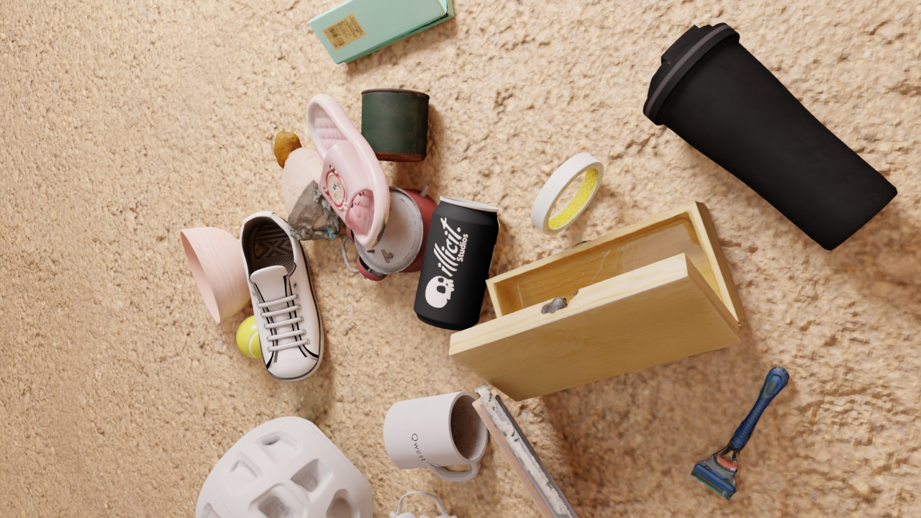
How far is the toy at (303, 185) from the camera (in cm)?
91.0
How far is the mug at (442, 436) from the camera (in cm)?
80.4
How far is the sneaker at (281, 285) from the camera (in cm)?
90.9
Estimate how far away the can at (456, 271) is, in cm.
77.8
